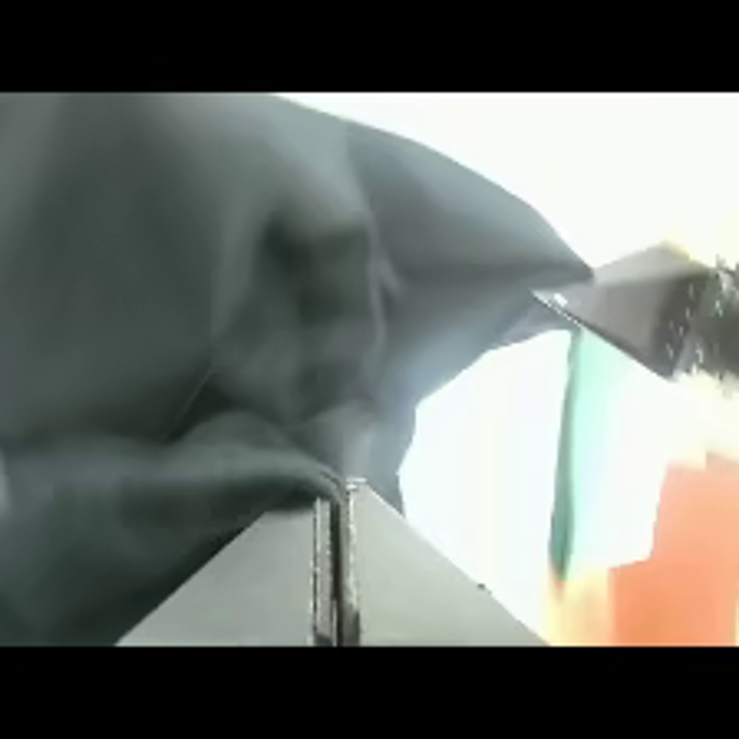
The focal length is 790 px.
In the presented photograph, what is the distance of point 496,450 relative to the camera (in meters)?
0.78

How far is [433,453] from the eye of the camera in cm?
65.4

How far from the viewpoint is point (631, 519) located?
3.631 ft

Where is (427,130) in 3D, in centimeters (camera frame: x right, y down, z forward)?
(5.8, -17.7, 55.4)

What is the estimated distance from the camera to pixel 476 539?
2.475 ft

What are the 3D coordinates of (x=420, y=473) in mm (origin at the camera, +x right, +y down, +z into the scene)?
(61, 73, 637)

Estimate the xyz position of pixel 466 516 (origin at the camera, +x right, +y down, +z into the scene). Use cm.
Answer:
(11.3, 12.3, 72.8)

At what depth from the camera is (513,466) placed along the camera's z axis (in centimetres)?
82.5

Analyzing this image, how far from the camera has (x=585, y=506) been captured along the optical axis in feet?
3.38

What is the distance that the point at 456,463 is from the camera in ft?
2.29

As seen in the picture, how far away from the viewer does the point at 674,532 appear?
1.11 metres

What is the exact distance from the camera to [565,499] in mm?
992
